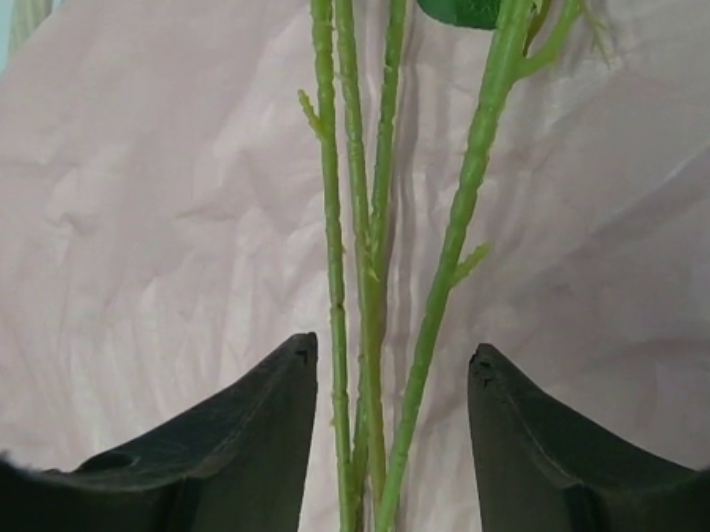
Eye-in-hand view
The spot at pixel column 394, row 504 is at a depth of 17.6 cm.
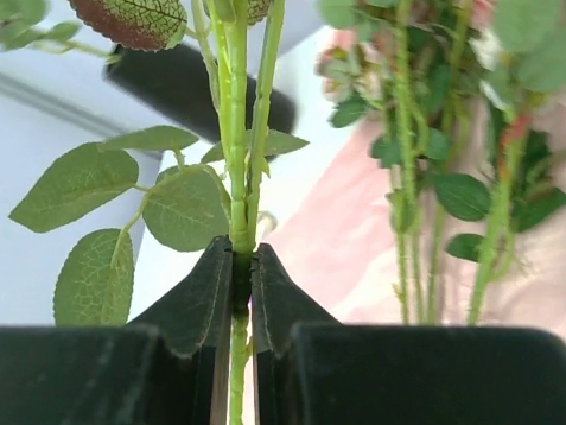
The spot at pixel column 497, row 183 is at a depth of 29.3 cm.
